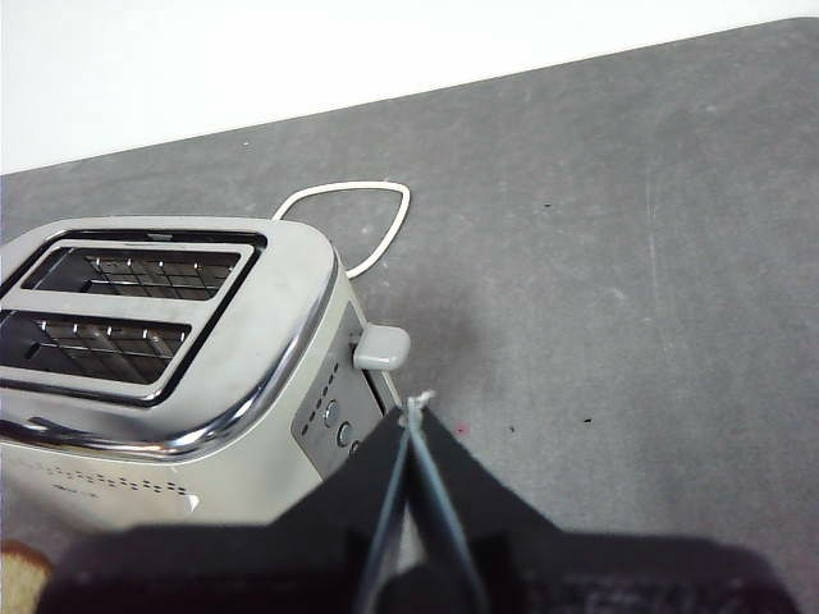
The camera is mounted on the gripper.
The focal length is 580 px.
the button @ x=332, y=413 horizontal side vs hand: Left
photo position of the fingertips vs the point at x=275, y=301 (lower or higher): Lower
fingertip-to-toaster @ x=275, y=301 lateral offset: Left: 0.071m
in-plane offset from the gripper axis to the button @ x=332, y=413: Left: 0.045m; down: 0.089m
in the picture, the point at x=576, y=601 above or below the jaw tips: Below
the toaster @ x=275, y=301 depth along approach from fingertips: 0.151m
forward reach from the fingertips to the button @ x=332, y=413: 0.144m
